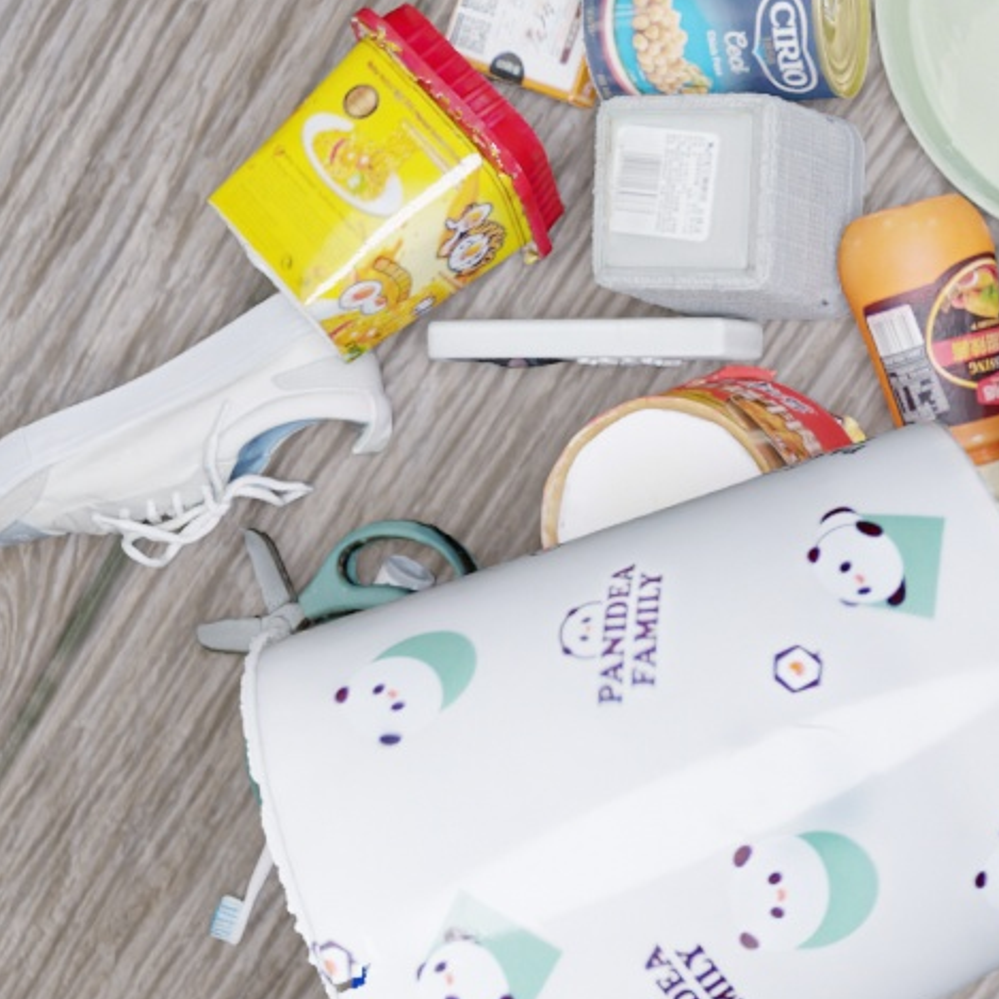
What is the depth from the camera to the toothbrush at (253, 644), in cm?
96.6
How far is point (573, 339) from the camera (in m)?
0.88
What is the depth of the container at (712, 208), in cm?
83.1
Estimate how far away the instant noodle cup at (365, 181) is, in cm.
87.3
